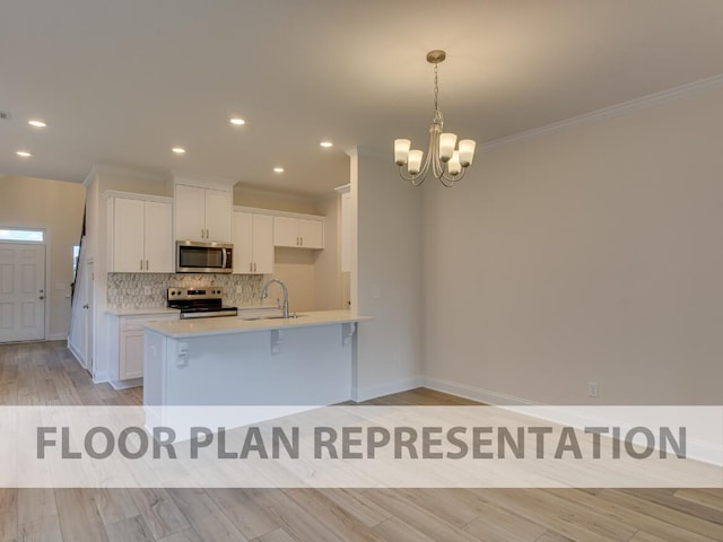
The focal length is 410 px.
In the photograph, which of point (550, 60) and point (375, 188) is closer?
point (550, 60)

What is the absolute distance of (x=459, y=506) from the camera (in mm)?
2342

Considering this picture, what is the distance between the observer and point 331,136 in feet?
13.0

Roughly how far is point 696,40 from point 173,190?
5.32m

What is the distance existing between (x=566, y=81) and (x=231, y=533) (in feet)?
11.6

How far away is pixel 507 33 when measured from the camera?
2.31 metres

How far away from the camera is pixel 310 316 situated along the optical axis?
414 cm

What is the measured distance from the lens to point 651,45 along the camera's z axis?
244 cm

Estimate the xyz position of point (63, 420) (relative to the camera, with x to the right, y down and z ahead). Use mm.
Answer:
(-2708, 1362, 3693)

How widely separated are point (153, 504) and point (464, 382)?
10.3 feet

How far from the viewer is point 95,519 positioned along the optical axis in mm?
2199

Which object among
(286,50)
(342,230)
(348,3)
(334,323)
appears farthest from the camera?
(342,230)

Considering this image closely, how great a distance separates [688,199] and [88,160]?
5.97m

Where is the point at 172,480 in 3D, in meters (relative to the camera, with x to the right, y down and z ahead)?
(-1.23, 1.36, 2.63)

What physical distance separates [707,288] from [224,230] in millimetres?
5239

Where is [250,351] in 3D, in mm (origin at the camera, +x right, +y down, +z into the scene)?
(-1006, 730, 3670)

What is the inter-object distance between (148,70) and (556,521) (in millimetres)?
3697

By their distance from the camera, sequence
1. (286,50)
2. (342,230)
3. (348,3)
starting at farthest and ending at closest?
(342,230), (286,50), (348,3)

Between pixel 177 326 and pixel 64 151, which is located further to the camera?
pixel 64 151

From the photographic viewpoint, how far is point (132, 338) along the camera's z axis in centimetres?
484

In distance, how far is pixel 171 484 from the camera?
2.58 m

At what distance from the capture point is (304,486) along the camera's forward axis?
8.42 ft

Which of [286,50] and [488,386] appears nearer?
[286,50]
